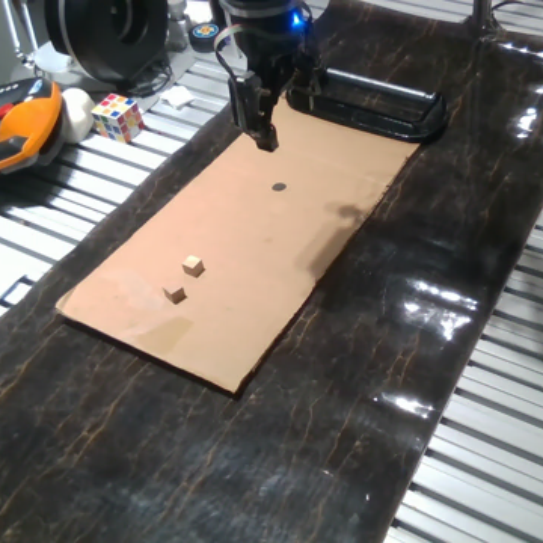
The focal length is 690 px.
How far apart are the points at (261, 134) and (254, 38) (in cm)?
11.1
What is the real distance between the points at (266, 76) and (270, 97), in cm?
2.4
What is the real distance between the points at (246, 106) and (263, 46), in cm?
6.5
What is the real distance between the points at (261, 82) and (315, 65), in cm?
10.9
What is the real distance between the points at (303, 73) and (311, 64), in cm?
3.4
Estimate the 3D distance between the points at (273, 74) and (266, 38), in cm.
5.2
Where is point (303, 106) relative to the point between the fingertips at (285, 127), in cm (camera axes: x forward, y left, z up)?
2.3, -2.0, 3.1
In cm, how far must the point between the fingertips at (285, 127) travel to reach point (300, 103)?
4.4
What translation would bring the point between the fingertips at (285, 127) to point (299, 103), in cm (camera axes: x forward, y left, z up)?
2.3, -1.4, 3.5
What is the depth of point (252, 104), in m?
0.741
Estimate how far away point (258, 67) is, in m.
0.739
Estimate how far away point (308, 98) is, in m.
0.851
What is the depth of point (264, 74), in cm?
74.7
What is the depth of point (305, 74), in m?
0.810
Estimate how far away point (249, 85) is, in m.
0.726
